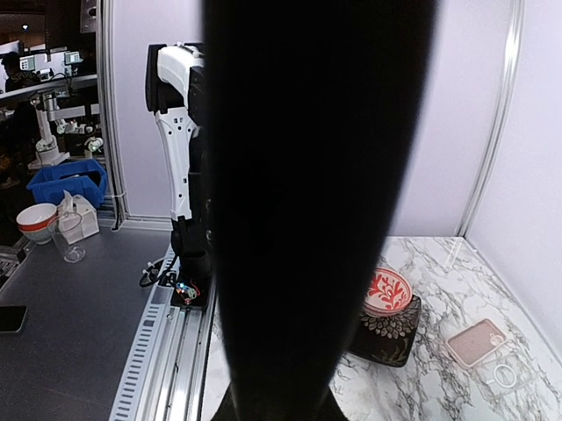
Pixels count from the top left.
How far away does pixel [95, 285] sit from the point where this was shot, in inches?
21 inches
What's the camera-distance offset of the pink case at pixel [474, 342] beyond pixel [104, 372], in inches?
3 inches
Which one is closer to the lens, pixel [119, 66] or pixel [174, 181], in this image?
Pixel [174, 181]
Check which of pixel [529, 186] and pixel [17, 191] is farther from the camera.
Pixel [17, 191]
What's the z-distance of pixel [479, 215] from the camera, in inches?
31 inches
